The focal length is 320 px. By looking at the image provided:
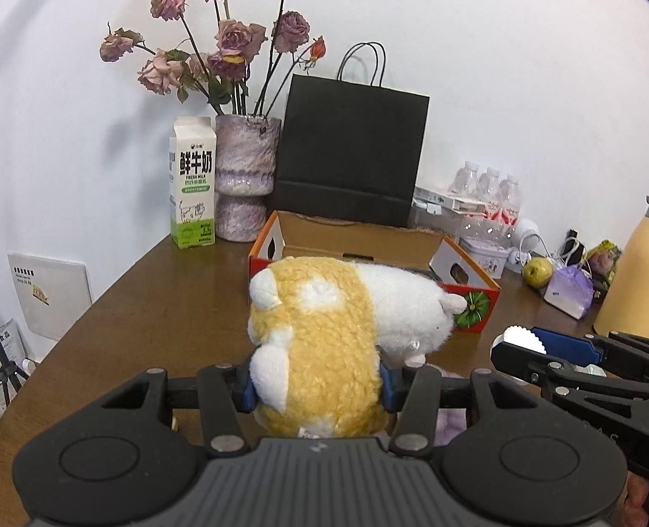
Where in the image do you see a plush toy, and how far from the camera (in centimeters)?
(322, 331), 12.0 centimeters

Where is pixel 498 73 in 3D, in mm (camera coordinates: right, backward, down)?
(416, -565, -458)

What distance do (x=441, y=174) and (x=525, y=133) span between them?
0.27m

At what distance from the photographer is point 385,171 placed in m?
0.55

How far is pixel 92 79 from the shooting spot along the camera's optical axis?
0.53 m

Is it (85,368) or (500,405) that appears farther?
(85,368)

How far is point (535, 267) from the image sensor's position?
0.58 metres

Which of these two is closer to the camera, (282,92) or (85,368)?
(85,368)

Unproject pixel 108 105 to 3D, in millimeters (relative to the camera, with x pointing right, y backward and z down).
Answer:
(-524, -563, -394)

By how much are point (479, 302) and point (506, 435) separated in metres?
0.37

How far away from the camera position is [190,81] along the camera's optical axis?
43.5cm

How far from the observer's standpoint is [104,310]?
328mm

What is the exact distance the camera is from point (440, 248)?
23.09 inches

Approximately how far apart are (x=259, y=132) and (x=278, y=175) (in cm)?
8.8

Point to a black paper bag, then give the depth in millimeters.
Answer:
(347, 158), 546 millimeters

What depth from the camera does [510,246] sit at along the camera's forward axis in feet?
2.31

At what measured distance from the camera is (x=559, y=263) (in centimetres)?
65.5

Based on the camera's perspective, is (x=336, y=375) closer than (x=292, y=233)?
Yes

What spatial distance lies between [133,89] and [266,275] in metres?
0.72

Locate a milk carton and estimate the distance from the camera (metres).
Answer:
(193, 187), 0.505 metres
